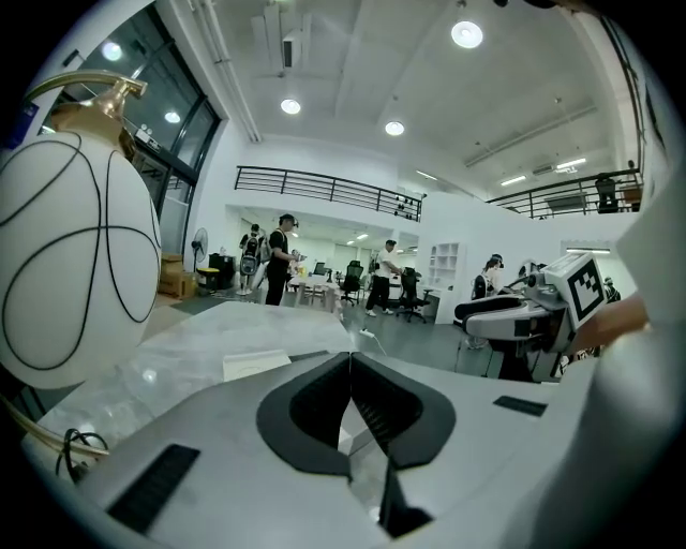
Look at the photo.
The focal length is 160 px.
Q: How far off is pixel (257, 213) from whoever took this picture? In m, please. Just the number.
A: 4.75
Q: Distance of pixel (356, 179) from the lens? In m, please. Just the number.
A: 4.69
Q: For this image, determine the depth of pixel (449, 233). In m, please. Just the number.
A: 3.61
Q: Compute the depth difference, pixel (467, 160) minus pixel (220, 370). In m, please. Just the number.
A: 4.47
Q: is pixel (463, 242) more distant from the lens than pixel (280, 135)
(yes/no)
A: no
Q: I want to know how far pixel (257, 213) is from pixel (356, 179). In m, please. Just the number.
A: 3.37
